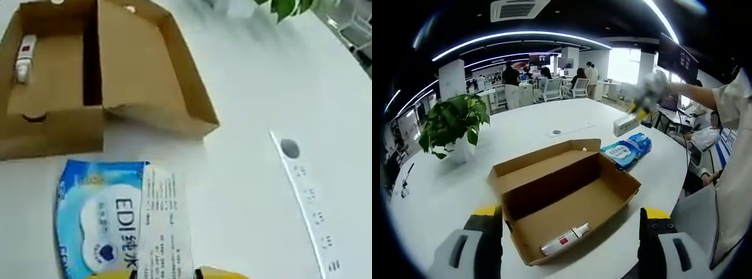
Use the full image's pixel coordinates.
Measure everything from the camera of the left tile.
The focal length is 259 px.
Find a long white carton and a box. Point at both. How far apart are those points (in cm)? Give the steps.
Long white carton: at (165, 241), depth ≈ 12.4 cm
Box: at (86, 71), depth ≈ 40.8 cm
Gap across the image ≈ 23.2 cm
Depth gap = 40.8 − 12.4 = 28.4 cm
Straight-line distance = √(gap across the image² + depth gap²) = √(23.2² + 28.4²) = 36.7 cm
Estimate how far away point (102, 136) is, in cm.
30.9
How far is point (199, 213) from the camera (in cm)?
32.0
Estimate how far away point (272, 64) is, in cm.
53.6
